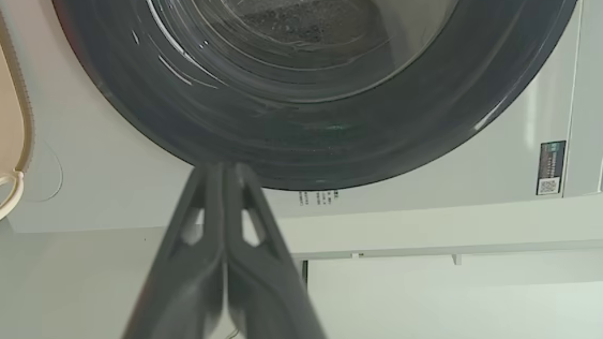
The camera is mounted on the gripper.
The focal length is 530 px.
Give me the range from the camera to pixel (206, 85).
About 0.527 meters.
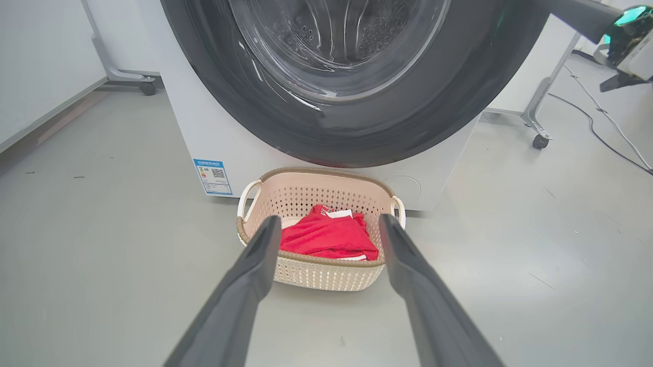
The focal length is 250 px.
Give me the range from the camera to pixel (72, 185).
About 0.593 meters.
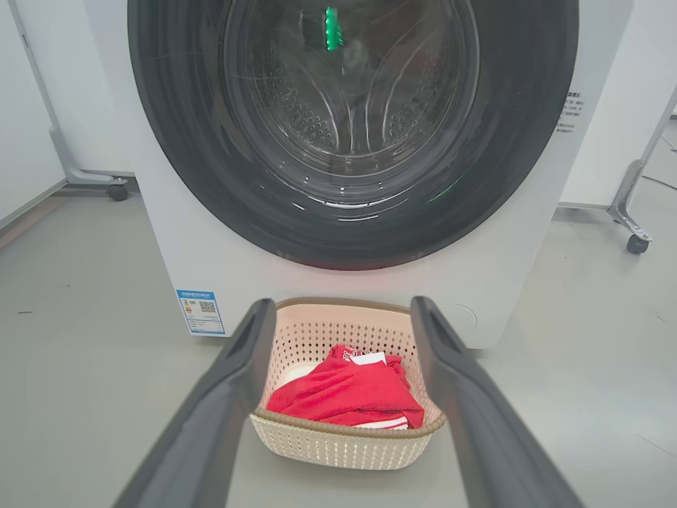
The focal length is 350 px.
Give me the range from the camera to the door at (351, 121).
About 0.459 meters.
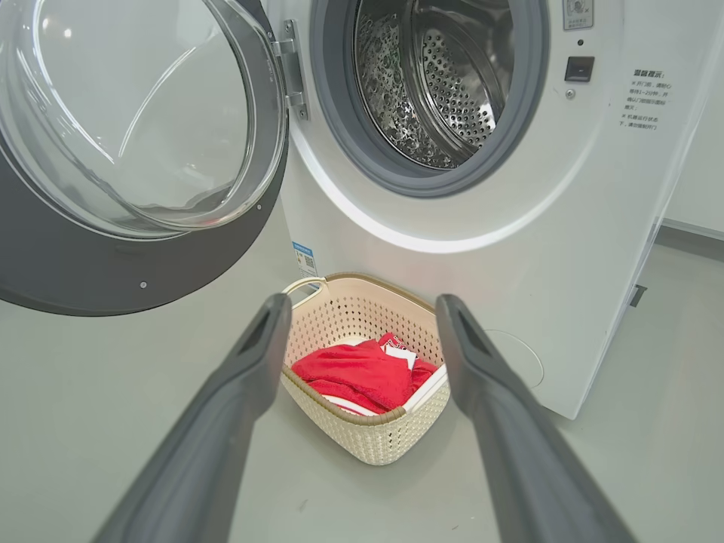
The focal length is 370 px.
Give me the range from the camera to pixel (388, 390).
About 0.519 meters.
